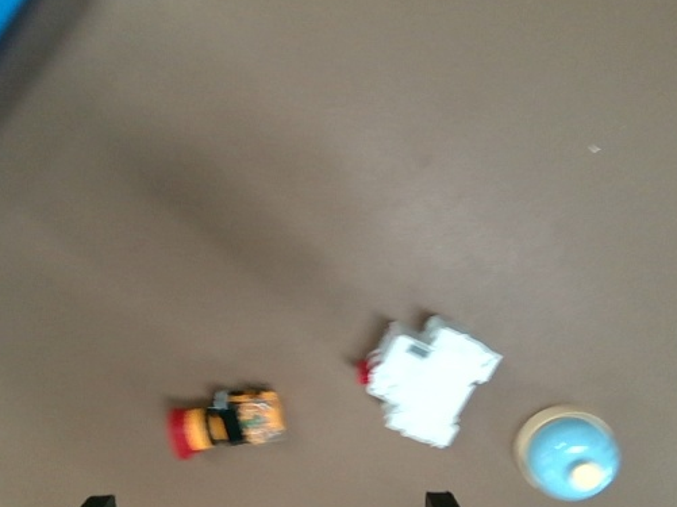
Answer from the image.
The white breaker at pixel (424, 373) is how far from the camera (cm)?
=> Approximately 33.9 centimetres.
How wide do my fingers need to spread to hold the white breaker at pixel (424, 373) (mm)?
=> Roughly 67 millimetres.
